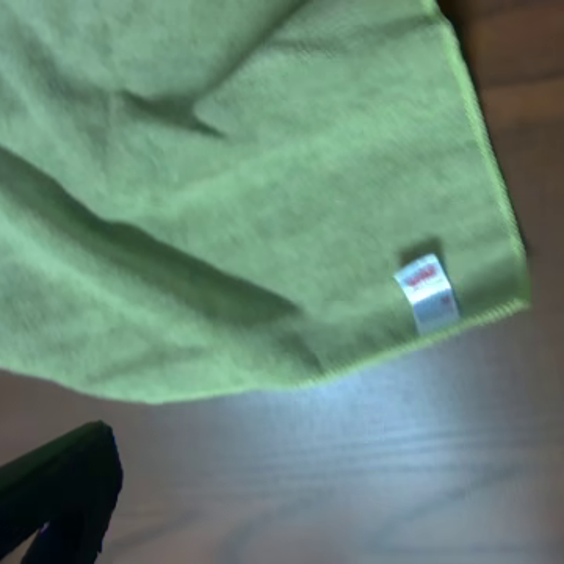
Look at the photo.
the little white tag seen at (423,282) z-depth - 241 mm
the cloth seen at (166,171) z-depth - 233 mm
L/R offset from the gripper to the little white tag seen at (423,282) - right by 30 mm
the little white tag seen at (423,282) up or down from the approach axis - down
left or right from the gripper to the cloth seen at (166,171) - left
